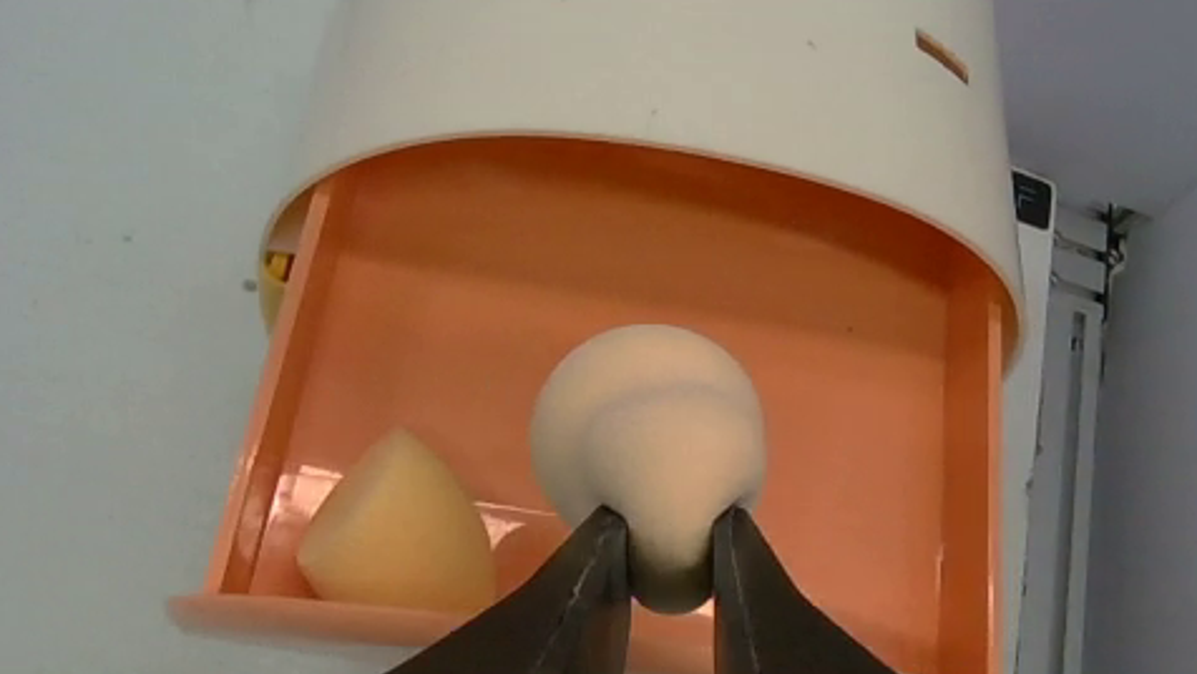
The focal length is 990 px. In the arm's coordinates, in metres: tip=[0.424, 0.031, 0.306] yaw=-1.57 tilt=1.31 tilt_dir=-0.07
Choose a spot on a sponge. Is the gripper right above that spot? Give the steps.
Sponge: at (647, 416)
Going straight down, the gripper lands at: (670, 529)
Error right in the picture ~ -0.004 m
Error up in the picture ~ 0.019 m
Picture right, in the arm's axes = (cos(yaw), sin(yaw)) = (cos(-1.57), sin(-1.57)) = (0.001, -1.000)
Picture up, in the arm's axes = (-sin(yaw), cos(yaw)) = (1.000, 0.001)
Move = error right * picture right + error up * picture up = -0.004 * (0.001, -1.000) + 0.019 * (1.000, 0.001) = (0.019, 0.004) m
Target = tip + move = (0.424, 0.031) + (0.019, 0.004) = (0.443, 0.035) m
Length of the move = sqrt(0.019**2 + 0.004**2) = 0.019 m
Lined up (within 0.02 m)? 0.019 < 0.02, so yes
